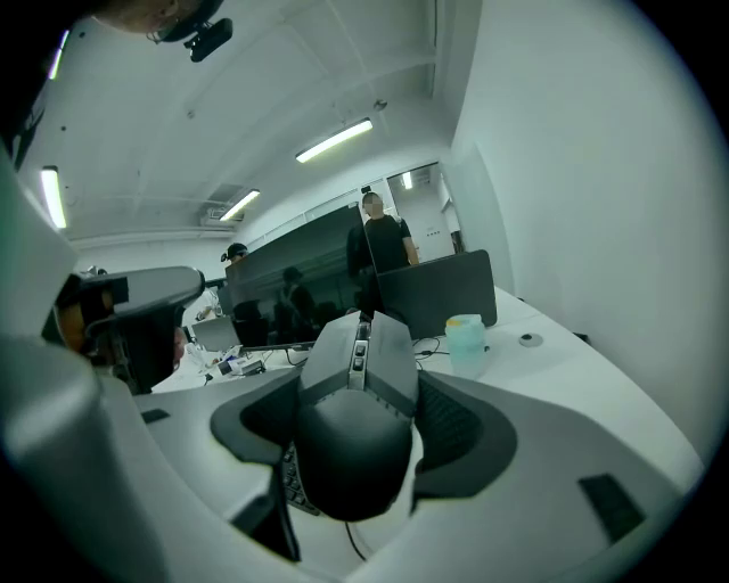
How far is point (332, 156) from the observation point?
2.709m

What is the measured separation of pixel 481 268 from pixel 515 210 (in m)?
1.537

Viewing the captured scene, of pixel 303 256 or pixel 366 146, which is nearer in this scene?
pixel 303 256

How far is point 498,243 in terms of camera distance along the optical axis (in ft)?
5.794

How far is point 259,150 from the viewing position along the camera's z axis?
93.11 inches

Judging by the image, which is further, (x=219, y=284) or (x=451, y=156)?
(x=219, y=284)

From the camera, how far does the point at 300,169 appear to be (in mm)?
2927

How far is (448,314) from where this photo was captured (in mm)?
492

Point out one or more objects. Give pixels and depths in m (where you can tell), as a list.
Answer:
- pale green jar (466, 342): 0.295 m
- keyboard (293, 483)
- dark grey wired mouse (355, 428)

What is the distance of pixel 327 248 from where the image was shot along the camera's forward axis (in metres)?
0.456

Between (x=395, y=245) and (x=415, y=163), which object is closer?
(x=395, y=245)

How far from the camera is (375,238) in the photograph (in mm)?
1455

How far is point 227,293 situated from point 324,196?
254.2 centimetres

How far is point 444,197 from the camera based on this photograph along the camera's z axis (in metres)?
2.492

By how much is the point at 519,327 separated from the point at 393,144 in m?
3.218

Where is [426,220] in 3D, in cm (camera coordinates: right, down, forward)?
(105.1, -115.5, 269.0)

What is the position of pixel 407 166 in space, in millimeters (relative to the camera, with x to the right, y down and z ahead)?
(701, -1988, 2413)

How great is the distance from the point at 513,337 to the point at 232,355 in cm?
128.9
